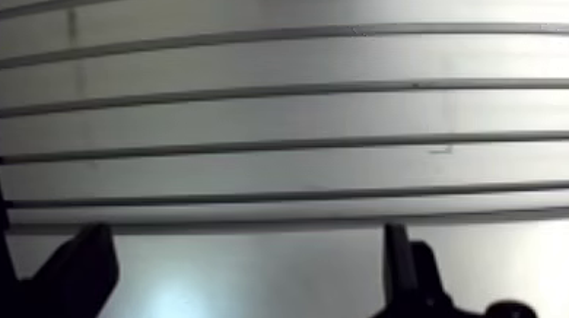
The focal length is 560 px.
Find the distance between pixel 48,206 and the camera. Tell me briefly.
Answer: In this image, the depth of pixel 48,206 is roughly 55.9 cm.
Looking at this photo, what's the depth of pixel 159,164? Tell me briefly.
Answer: The estimated depth of pixel 159,164 from the camera is 52.8 cm.
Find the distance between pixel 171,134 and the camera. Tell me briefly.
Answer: Pixel 171,134 lies at roughly 51.7 cm from the camera.
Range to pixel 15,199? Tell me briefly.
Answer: Looking through the camera, pixel 15,199 is about 55.9 cm away.
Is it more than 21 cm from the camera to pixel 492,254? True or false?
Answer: true
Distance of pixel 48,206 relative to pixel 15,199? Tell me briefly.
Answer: The segment joining pixel 15,199 and pixel 48,206 has a length of 4.3 cm.
